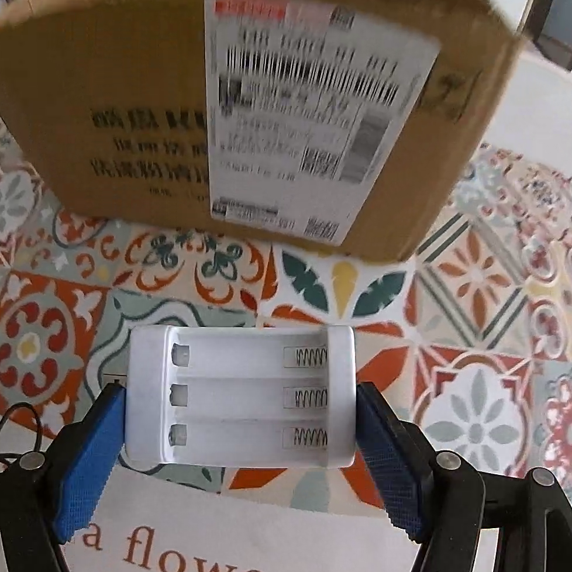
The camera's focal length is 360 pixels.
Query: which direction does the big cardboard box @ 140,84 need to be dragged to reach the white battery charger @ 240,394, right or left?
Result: Right
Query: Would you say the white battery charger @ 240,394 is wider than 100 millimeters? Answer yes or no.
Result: No
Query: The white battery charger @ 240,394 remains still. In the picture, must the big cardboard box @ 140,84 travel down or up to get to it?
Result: Down
